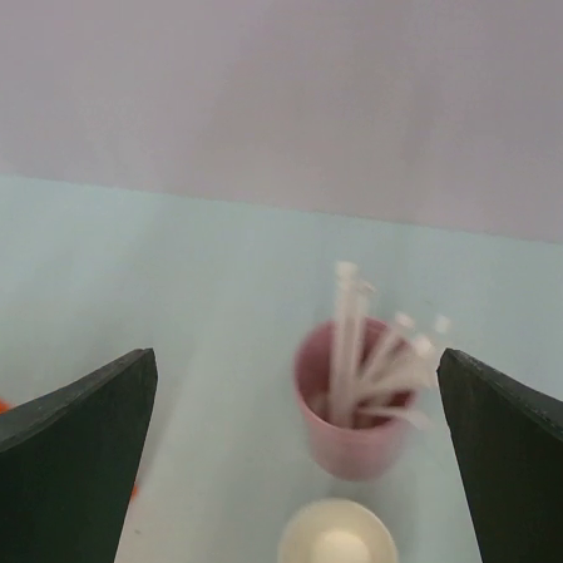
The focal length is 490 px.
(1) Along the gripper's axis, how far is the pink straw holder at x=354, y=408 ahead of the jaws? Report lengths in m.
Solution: 0.129 m
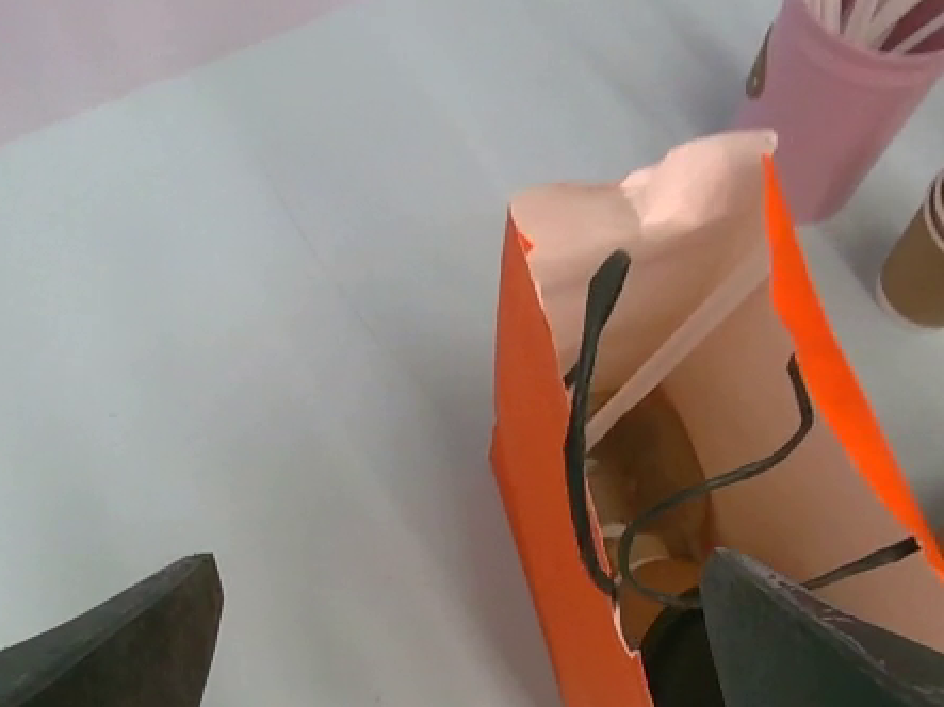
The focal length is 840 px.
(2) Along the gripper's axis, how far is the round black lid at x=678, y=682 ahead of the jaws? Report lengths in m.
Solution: 0.087 m
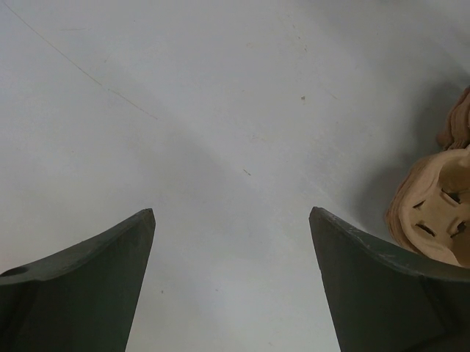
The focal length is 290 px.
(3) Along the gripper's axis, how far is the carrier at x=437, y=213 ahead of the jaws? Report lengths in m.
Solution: 0.069 m
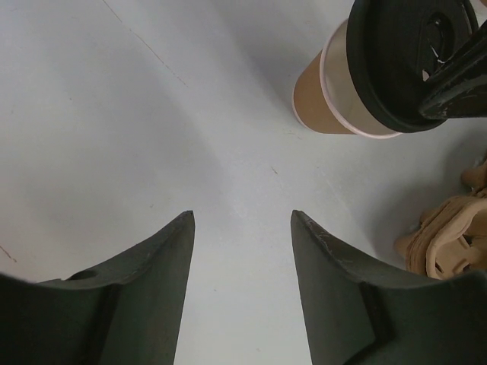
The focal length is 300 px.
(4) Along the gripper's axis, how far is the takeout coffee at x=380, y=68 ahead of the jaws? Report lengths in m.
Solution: 0.060 m
